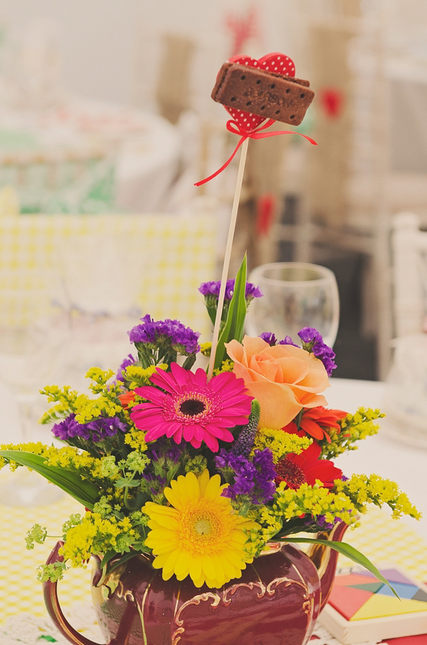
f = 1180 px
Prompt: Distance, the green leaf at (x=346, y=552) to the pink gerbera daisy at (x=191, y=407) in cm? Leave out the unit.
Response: 13.7

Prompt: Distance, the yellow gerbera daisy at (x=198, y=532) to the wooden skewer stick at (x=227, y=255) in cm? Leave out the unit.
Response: 18.6

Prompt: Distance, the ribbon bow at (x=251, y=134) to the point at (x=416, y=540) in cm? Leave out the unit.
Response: 51.4

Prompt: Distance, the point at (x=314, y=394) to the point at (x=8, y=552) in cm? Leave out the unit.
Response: 41.1

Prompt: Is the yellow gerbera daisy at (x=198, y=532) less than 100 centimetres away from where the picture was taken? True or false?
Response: true

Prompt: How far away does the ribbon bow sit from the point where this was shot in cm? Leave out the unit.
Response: 80.5

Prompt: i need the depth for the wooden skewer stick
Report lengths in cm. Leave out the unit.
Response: 80.3

